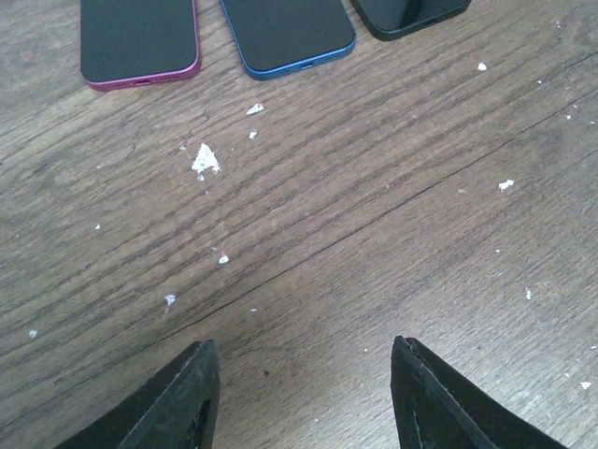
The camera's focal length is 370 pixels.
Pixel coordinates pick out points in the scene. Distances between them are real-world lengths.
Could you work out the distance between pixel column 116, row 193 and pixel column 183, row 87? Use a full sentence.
The straight-line distance between pixel column 116, row 193 and pixel column 183, row 87 is 0.075 metres.
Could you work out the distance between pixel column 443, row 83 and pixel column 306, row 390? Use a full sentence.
The straight-line distance between pixel column 443, row 83 and pixel column 306, row 390 is 0.190 metres.
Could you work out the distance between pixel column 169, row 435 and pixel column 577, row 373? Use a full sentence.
The straight-line distance between pixel column 169, row 435 and pixel column 577, row 373 is 0.195 metres.
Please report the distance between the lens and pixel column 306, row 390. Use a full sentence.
The distance between the lens and pixel column 306, row 390 is 0.172 metres.
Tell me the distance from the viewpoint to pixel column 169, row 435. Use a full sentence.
Along the camera's viewing axis, pixel column 169, row 435 is 0.061 metres out.
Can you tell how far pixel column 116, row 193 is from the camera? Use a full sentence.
From the lens, pixel column 116, row 193 is about 0.200 metres away.
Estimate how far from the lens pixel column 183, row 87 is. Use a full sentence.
The depth at pixel column 183, row 87 is 0.219 metres.
